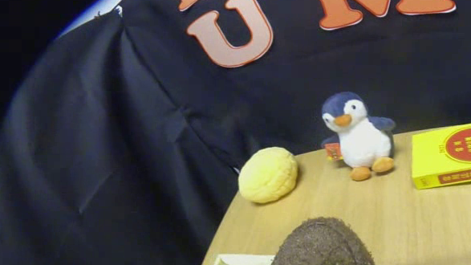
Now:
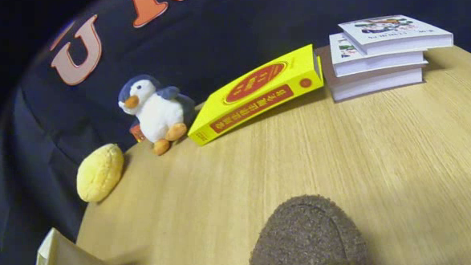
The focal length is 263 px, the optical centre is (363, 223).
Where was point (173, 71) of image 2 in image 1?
[359, 95]
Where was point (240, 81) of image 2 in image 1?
[450, 135]
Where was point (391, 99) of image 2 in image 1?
out of view
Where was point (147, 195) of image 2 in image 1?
[352, 221]
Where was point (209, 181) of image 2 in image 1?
[445, 229]
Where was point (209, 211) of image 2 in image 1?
[453, 258]
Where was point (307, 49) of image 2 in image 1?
out of view
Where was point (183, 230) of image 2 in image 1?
out of view
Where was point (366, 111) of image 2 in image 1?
out of view
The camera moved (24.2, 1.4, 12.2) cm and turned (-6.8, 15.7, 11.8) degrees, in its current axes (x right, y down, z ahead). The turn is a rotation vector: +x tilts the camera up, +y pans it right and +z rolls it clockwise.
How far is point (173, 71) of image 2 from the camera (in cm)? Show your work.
Same point in image 1: (359, 95)
Lens distortion: too large to triangulate
Depth by eye ~ 44.9 cm
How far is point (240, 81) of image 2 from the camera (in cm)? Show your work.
Same point in image 1: (450, 135)
Lens distortion: too large to triangulate
Depth by eye ~ 41.2 cm
